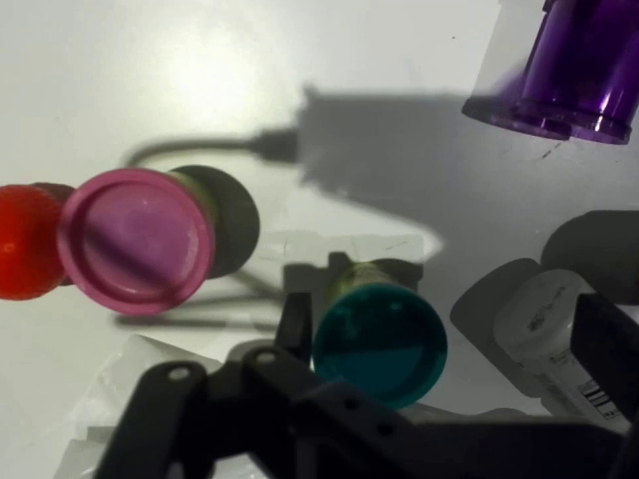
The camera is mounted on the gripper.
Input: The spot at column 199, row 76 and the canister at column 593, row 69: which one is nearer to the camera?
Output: The canister at column 593, row 69
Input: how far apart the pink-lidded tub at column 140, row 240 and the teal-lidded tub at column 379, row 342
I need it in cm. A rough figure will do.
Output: 9 centimetres
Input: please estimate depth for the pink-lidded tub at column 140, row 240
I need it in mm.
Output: 173 millimetres
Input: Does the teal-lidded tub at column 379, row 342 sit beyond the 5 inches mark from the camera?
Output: Yes
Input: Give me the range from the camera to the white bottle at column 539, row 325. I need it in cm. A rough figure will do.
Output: 20 centimetres
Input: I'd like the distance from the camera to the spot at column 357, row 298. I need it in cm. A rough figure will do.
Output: 18 centimetres
